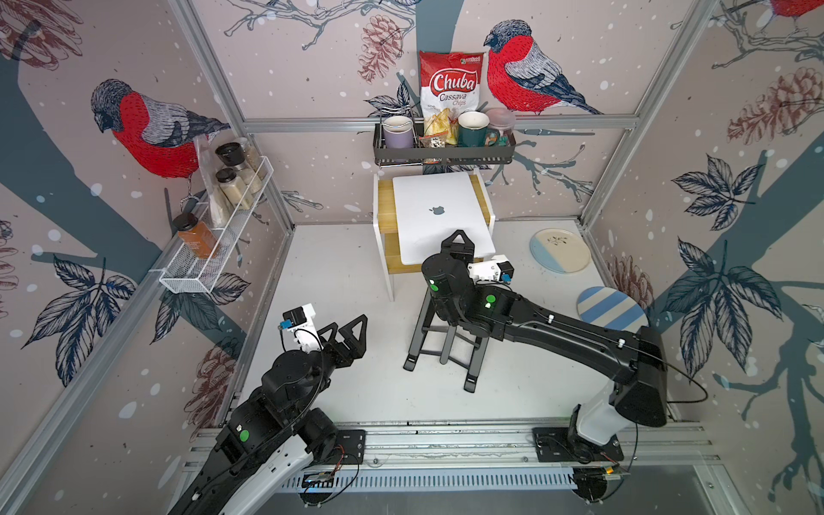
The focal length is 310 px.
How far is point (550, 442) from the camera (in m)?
0.75
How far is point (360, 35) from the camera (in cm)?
80.6
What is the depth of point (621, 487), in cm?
68.7
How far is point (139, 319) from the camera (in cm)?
58.3
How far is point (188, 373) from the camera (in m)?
0.77
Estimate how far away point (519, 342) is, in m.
0.50
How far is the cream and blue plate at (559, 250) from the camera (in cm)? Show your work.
Actual span ≈ 21.7 cm
Endpoints: (529, 250), (589, 250)
Apparent span = 589 - 529 = 60 px
Depth = focal length * actual span / apparent span = 310 * 21.7 / 60 = 112.1 cm
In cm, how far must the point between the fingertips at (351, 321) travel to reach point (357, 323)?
6.3
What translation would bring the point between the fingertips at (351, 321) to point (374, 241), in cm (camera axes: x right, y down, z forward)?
3.5, -17.6, 9.2
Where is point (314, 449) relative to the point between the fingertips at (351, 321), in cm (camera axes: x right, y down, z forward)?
-6.4, 24.8, -4.8
